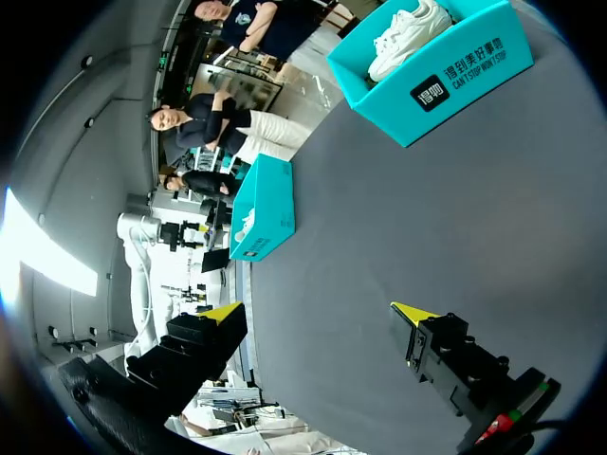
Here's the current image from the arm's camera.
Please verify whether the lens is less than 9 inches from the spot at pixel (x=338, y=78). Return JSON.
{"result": false}

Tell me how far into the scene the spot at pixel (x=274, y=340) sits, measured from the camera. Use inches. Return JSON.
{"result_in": 26.3}

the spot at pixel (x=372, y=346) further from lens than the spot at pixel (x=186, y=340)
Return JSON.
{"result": true}

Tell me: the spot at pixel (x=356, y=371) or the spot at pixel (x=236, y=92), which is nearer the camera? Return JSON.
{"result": "spot at pixel (x=356, y=371)"}

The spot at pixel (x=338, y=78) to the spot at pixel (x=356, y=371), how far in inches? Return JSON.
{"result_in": 23.3}

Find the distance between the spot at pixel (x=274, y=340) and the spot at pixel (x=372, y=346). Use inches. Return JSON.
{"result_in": 18.7}

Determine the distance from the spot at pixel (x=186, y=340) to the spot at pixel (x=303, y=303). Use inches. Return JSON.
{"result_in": 19.8}

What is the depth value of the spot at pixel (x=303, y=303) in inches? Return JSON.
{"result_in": 21.2}

